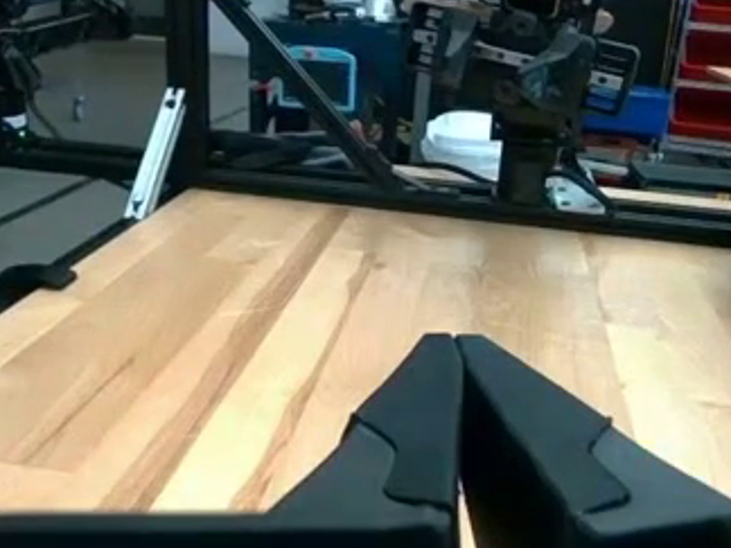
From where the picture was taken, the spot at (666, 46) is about 379.2 centimeters away.
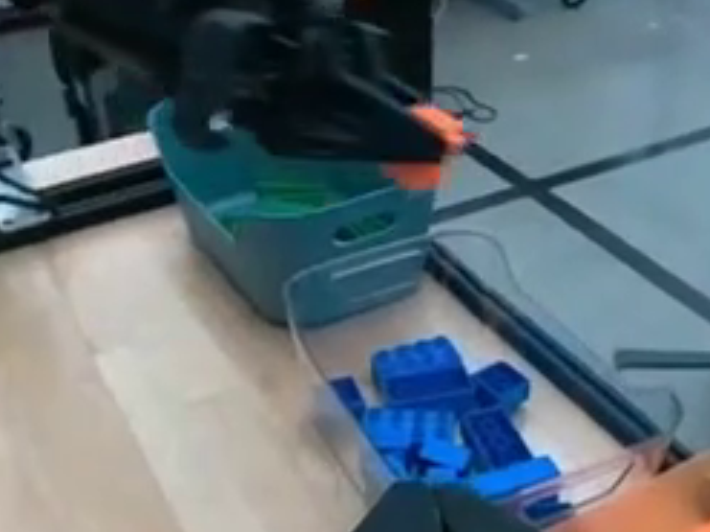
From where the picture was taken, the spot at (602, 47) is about 349.1 centimeters away.
